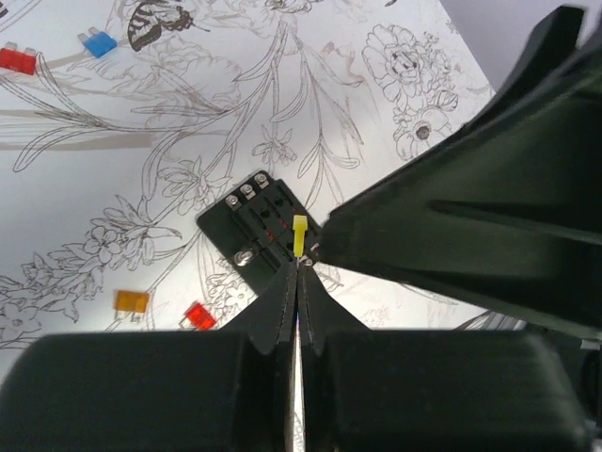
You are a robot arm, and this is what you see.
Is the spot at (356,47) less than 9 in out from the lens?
no
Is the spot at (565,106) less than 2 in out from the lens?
no
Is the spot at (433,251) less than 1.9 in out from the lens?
no
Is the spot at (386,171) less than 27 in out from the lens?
yes
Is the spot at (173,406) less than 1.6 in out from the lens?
yes
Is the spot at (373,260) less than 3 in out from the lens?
no
